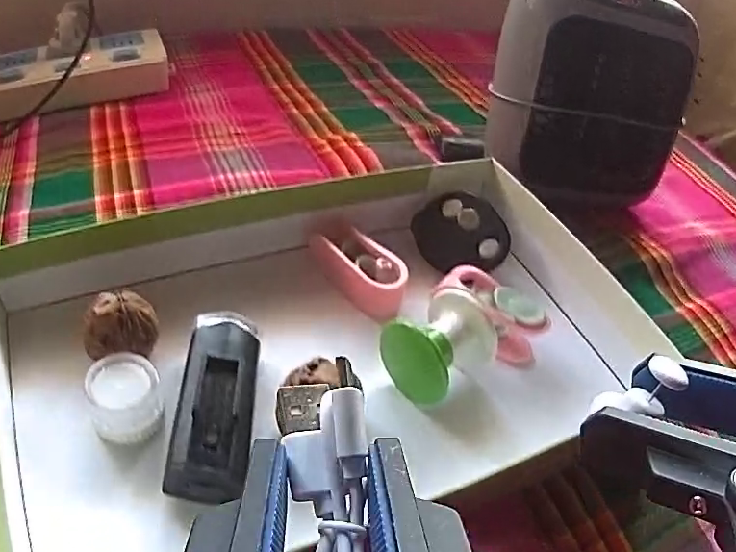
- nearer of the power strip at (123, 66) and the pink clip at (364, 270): pink clip
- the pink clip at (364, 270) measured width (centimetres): 2.7
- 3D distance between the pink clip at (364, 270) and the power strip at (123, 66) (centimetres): 23.9
